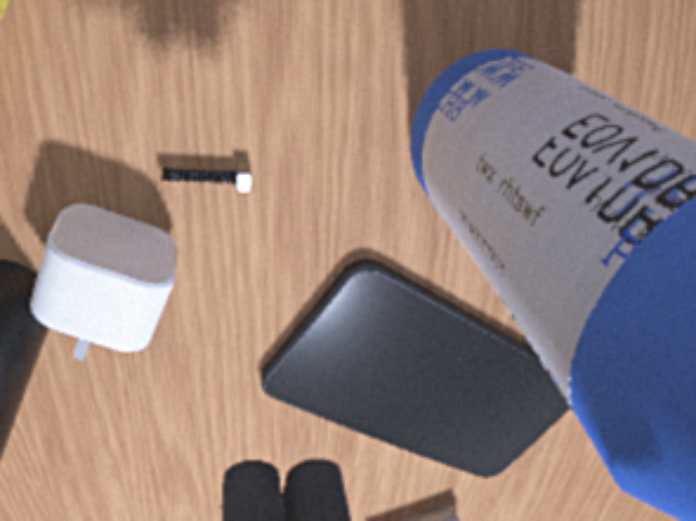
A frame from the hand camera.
Question: How far do you reckon the bottle @ 694,335 is from the charger @ 104,279 (cm)? Tell me briefly.
Answer: Roughly 15.7 centimetres.

Question: How far do you reckon the phone @ 414,373 is from the bolt @ 211,175 (cm)? Tell me briefly.
Answer: Roughly 12.6 centimetres.

Question: How far do you reckon the surface at 529,170 is from the surface at 251,62 (cm)? Tell me briefly.
Answer: Roughly 9.9 centimetres.

Question: How far do you reckon the surface at 461,387 is from the surface at 239,38 (cm)? Tell me briefly.
Answer: Roughly 18.0 centimetres.

Question: How far do you reckon the surface at 673,64 is from the surface at 57,206 (cm)? Tell me briefly.
Answer: Roughly 25.3 centimetres.

Question: Which is closest to the camera between the charger @ 104,279 and the bottle @ 694,335? Tell me briefly.
Answer: The bottle, I think.

Question: Tell me if the bolt @ 211,175 is farther away than the phone @ 414,373. Yes or no?
Answer: no

Question: Between the surface at 673,64 and the surface at 239,38, what's closest to the camera? Answer in a sentence.
Answer: It's the surface at 239,38.

